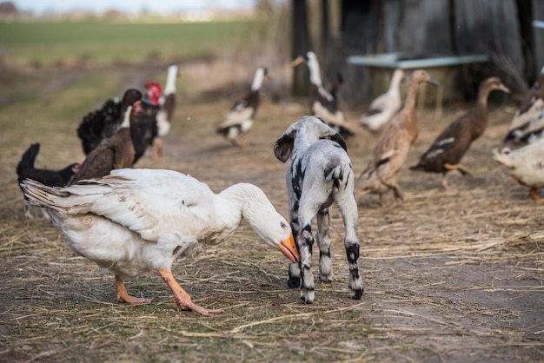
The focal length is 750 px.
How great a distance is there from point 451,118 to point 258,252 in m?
8.99

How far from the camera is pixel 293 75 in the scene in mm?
21203

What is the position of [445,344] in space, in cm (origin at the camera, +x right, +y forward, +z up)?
(106, 456, -99)

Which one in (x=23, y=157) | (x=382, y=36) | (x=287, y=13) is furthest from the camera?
(x=287, y=13)

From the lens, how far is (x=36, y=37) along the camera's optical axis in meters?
60.4

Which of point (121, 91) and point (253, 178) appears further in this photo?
point (121, 91)

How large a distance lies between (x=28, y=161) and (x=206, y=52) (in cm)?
3599

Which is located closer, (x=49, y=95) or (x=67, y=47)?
(x=49, y=95)

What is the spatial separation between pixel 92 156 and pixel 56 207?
2902 mm

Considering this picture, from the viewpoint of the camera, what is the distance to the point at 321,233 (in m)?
5.83

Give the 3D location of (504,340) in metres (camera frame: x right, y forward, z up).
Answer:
(1.44, 4.63, -0.98)

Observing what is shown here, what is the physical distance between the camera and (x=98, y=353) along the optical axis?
446cm

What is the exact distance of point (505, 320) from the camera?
16.4 feet

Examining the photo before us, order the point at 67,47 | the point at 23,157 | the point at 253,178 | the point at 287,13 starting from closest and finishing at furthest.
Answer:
the point at 23,157 < the point at 253,178 < the point at 287,13 < the point at 67,47

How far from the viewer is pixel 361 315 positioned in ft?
16.6

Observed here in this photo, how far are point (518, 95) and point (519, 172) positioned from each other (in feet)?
23.8

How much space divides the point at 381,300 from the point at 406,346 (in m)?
0.89

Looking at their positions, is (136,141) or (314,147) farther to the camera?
(136,141)

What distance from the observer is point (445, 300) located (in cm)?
542

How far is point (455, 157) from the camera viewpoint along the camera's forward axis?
9.14 meters

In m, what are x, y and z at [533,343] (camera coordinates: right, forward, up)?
(1.59, 4.58, -0.99)

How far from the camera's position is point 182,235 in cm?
514

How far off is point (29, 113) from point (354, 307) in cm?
1625
